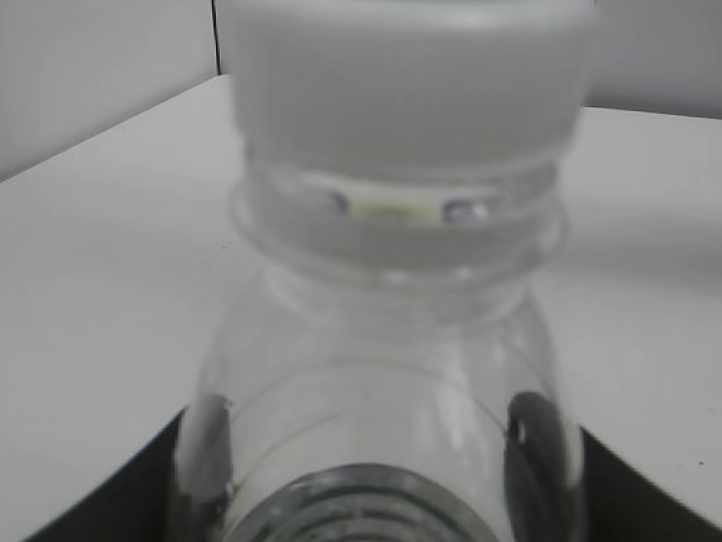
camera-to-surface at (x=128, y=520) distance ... 0.078m
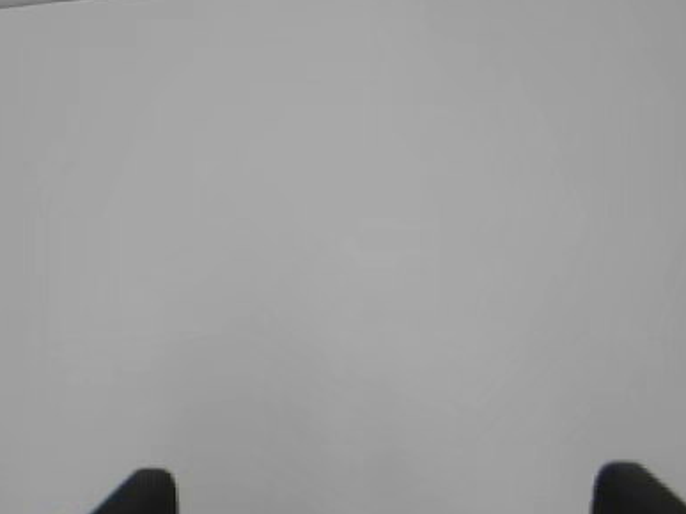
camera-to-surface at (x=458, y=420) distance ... 0.424m
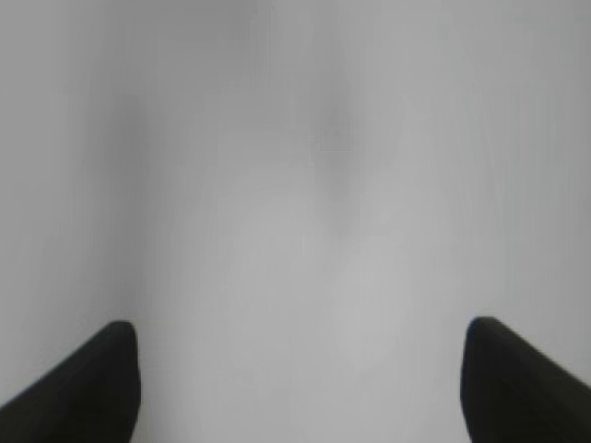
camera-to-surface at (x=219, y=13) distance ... 0.327m
